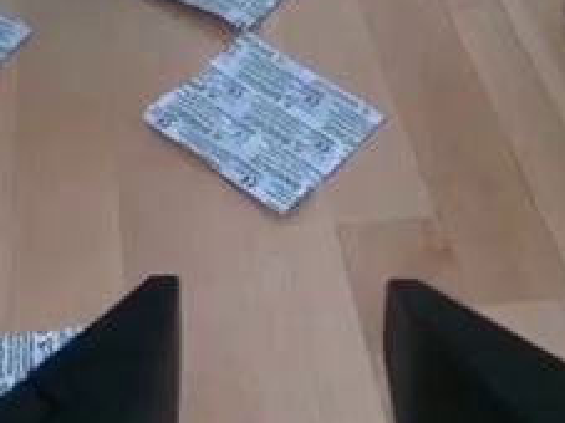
Operator: Please tell me the depth of the spot at pixel column 202, row 294 as seen from the camera.
Robot: approximately 334 mm
Operator: Please tell me the depth of the spot at pixel column 245, row 416 as seen from the camera.
Robot: approximately 305 mm
Operator: Please tell me the depth of the spot at pixel column 212, row 177 as seen from the camera.
Robot: approximately 371 mm
Operator: Please tell me the depth of the spot at pixel column 13, row 143 as seen from the camera.
Robot: approximately 373 mm
Operator: Please tell me the depth of the spot at pixel column 267, row 384 as seen from the camera.
Robot: approximately 314 mm
Operator: Please tell me the depth of the spot at pixel column 511, row 297 as seen from the camera.
Robot: approximately 347 mm
Operator: Distance between the spot at pixel column 212, row 177 and the spot at pixel column 13, row 143 please
Robot: approximately 96 mm
Operator: distance camera the spot at pixel column 411, row 153
Robot: approximately 390 mm
